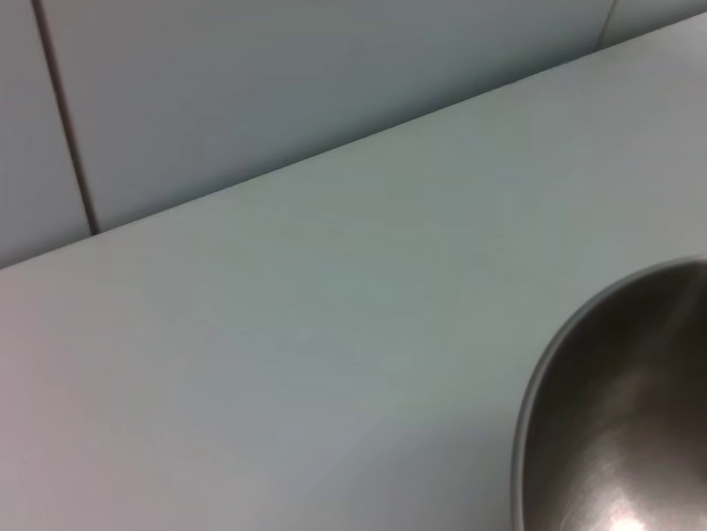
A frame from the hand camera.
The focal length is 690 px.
**How far off is the pale tiled wall at [272, 83] from whoever took this picture?
[A] 353 millimeters
[B] 795 millimeters
[C] 235 millimeters
[D] 530 millimeters**
A

**The surface at [257, 28] is it farther from camera than the surface at [443, 23]?
[A] No
[B] Yes**
A

**How far apart are the pale tiled wall at [272, 83] and the surface at [113, 226] in real space, point to point?
[A] 109 millimeters
[B] 186 millimeters**
A

